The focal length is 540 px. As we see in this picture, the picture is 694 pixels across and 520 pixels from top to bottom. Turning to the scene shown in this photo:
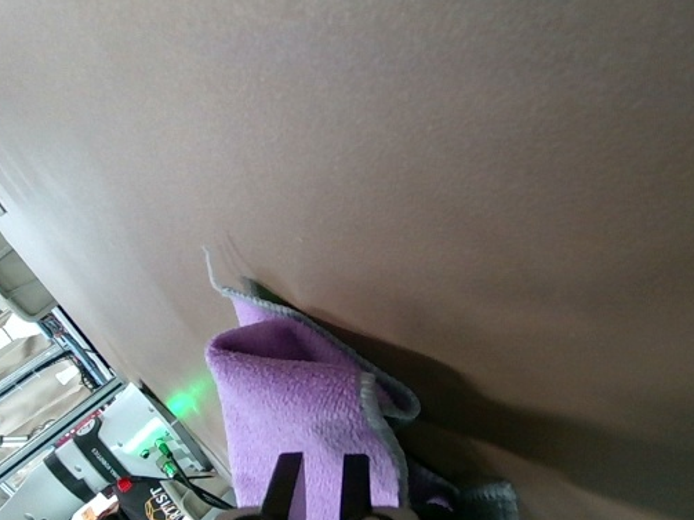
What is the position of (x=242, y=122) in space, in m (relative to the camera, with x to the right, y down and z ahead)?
(-0.030, -0.040, 0.157)

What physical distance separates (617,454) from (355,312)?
87 mm

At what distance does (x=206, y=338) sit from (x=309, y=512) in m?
0.204

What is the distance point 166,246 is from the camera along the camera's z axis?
0.974ft

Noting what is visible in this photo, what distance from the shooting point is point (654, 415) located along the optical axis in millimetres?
106

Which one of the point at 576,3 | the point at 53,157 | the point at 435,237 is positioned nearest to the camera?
the point at 576,3

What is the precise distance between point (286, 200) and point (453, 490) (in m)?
0.119

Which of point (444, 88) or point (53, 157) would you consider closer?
point (444, 88)

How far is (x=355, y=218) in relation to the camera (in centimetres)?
14.3

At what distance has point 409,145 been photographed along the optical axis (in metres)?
0.112

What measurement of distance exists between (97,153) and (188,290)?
90mm

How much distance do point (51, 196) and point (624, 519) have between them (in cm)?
49.4

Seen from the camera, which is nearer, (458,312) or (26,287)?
(458,312)

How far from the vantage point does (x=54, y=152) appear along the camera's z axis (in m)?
0.359

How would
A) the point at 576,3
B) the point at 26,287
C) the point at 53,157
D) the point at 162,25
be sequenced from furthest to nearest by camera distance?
the point at 26,287, the point at 53,157, the point at 162,25, the point at 576,3

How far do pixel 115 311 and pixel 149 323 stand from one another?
6.08 inches

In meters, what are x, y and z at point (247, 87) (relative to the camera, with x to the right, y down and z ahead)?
(-0.026, -0.045, 0.143)

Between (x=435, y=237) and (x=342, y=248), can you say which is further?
(x=342, y=248)

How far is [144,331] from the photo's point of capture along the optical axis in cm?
57.4

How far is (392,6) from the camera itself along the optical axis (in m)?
0.095

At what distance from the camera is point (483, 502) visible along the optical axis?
17.1 cm

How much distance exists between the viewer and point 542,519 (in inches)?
6.59

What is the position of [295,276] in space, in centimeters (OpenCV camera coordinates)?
(-1.8, 0.6, 19.4)
